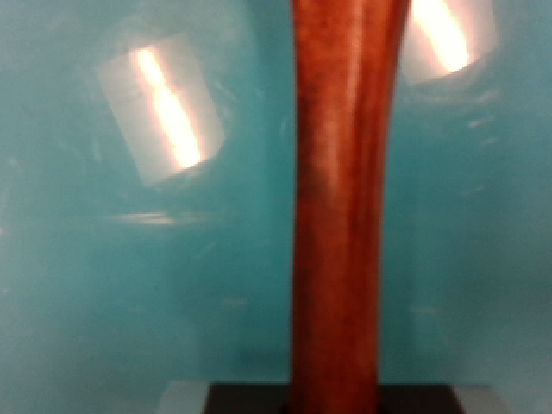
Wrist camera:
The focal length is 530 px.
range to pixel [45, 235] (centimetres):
8
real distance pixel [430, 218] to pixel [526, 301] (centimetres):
2
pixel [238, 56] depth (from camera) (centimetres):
7
